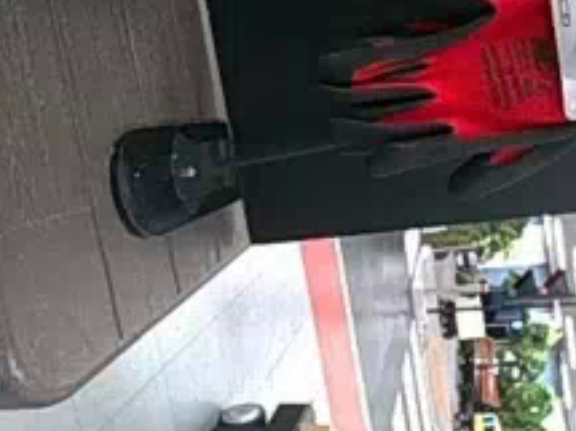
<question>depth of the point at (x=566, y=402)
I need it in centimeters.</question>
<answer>Around 424.4 cm</answer>
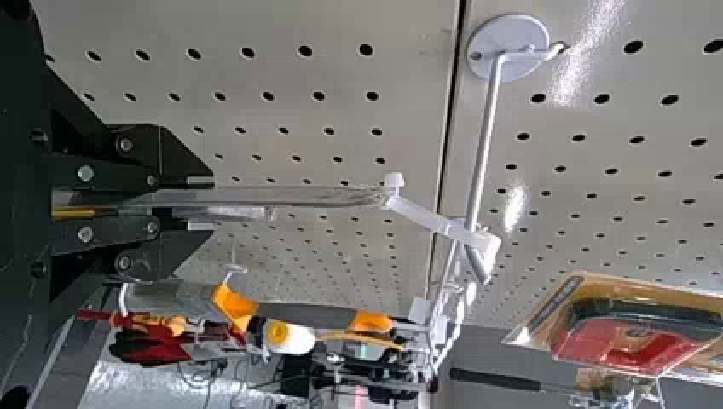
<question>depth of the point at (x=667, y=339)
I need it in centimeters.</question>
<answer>Around 23.6 cm</answer>
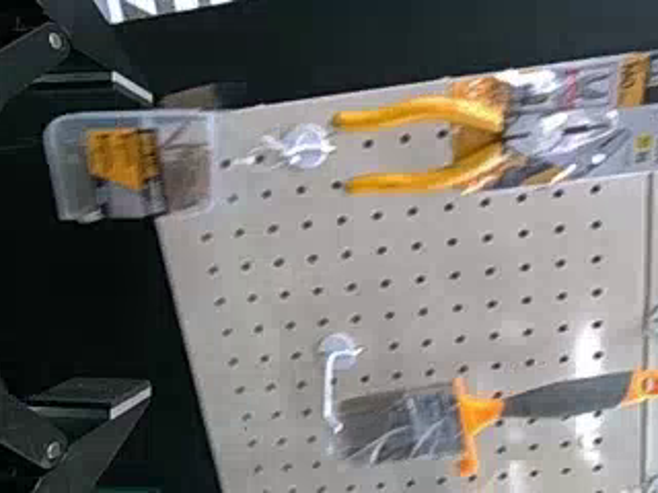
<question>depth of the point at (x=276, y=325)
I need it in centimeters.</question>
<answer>Around 39.8 cm</answer>
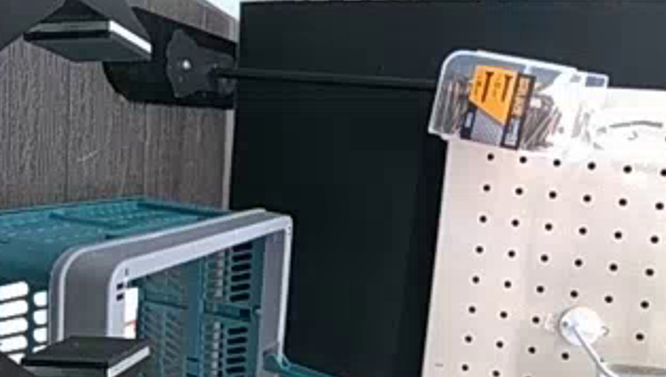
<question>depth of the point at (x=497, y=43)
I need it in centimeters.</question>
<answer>Around 45.0 cm</answer>
